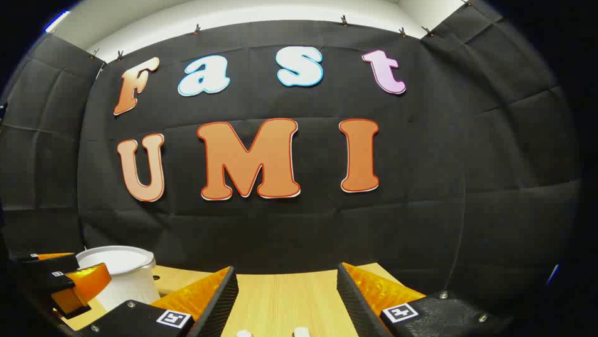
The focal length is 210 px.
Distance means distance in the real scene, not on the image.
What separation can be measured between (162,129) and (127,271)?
0.534 m

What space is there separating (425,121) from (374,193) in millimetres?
475

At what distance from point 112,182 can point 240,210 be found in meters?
0.565

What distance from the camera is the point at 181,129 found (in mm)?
583

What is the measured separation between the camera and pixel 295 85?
0.671 m

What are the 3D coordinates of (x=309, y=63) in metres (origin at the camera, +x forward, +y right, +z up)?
(0.696, 0.052, 0.467)

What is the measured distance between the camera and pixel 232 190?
609mm

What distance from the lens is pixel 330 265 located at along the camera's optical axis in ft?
2.221

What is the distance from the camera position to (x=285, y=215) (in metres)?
0.642

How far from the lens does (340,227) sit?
2.220 ft

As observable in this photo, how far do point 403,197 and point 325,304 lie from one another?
53.3 cm

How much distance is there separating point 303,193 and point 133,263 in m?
0.561

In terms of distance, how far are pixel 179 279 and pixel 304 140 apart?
72.5cm

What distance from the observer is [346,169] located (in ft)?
2.239

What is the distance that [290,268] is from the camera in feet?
2.156

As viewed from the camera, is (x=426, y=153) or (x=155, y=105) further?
(x=426, y=153)

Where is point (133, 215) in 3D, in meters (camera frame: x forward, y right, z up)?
(0.564, -0.638, -0.200)

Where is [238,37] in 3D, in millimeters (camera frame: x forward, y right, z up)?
(653, -233, 635)

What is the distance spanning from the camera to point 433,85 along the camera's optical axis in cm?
81.1
